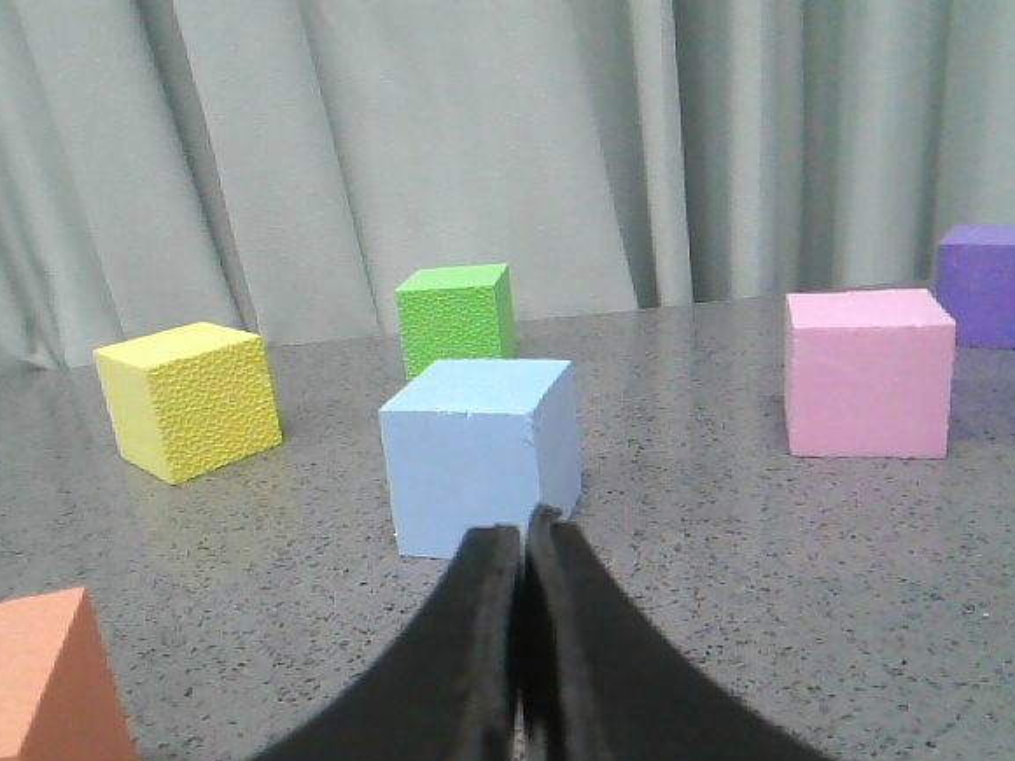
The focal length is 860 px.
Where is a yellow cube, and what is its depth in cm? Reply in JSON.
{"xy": [188, 389], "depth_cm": 41.1}
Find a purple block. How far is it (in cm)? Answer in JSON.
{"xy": [996, 270], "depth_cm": 47.6}
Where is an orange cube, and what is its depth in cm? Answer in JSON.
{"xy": [48, 751], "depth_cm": 17.0}
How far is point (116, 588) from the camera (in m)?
0.328
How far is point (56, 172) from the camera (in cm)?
60.5
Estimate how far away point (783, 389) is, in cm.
46.0
